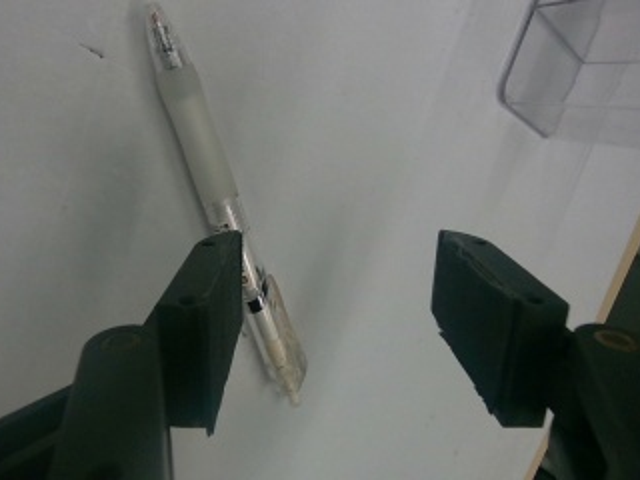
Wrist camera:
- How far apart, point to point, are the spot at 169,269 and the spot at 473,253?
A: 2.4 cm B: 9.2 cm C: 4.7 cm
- B
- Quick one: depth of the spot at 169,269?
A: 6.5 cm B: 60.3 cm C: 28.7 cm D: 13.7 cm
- D
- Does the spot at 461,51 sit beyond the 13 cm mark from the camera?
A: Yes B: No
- A
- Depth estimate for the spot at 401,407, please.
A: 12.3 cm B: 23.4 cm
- B
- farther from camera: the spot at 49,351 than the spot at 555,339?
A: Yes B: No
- A
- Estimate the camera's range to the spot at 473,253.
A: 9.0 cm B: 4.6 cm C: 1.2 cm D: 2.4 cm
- A
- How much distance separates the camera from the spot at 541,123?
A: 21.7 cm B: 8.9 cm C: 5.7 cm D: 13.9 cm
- A
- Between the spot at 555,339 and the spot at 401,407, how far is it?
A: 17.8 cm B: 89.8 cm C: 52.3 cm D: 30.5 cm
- A
